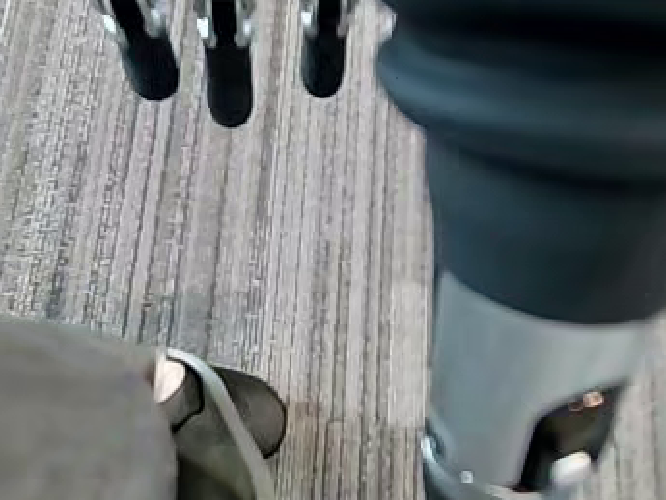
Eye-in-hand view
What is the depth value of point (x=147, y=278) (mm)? 407 mm
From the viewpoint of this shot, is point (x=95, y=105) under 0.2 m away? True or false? false
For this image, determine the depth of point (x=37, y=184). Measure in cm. 39.9 cm
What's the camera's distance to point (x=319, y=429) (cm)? 42.5 cm
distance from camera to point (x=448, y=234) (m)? 0.066 m
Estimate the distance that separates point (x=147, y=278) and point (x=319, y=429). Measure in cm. 16.3 cm
